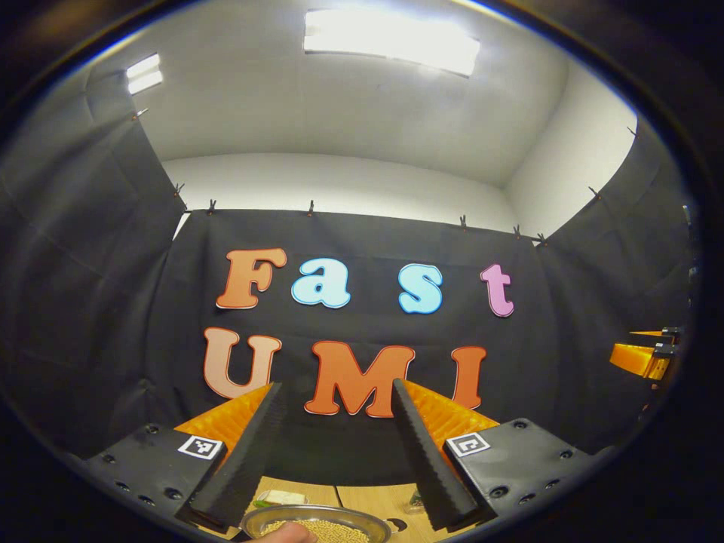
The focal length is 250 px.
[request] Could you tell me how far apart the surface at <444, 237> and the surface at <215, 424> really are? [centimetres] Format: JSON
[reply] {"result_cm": 107.6}
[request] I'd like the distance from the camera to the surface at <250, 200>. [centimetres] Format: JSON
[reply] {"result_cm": 176.8}
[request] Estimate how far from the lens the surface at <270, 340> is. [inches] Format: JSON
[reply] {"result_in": 29.5}
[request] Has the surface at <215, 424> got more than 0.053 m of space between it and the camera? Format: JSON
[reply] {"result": true}
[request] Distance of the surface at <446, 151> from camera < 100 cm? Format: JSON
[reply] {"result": false}
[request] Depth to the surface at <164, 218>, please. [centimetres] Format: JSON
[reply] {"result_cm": 81.5}
